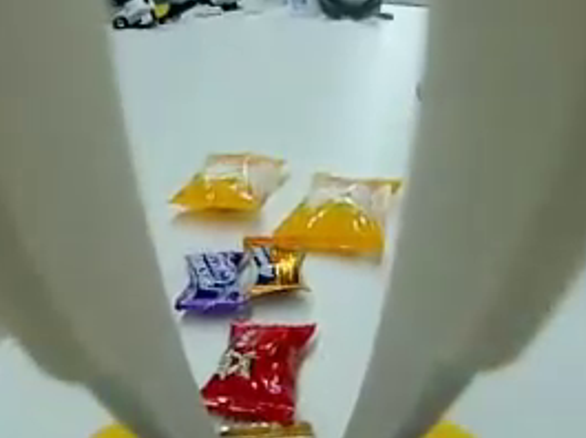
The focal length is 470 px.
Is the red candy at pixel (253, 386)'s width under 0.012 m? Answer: No
